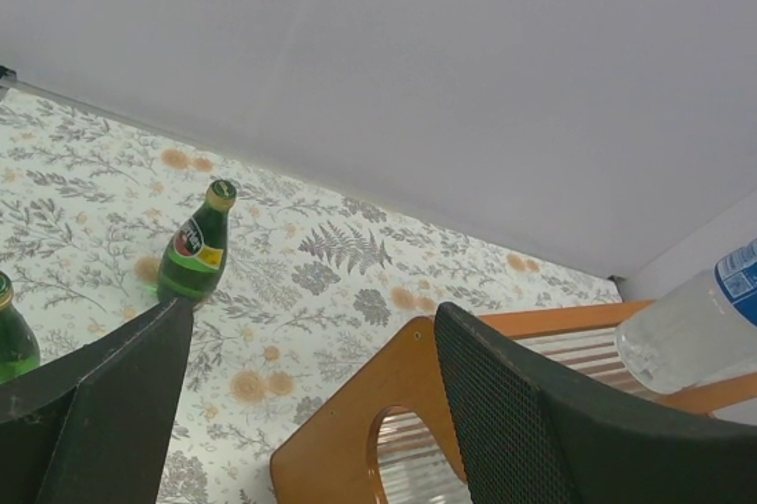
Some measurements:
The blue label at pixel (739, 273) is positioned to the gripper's right.
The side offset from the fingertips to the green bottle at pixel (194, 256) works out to 122 mm left.
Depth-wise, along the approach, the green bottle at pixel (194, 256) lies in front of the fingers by 262 mm.
